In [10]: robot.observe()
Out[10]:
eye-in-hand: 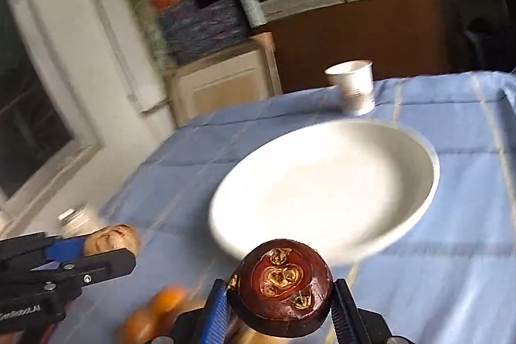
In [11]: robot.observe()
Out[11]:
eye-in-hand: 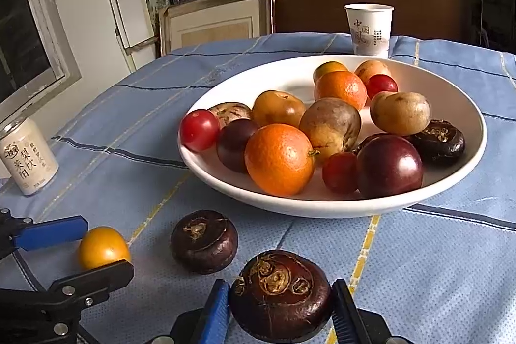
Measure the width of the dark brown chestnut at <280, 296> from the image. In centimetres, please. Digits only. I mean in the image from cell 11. 3.8
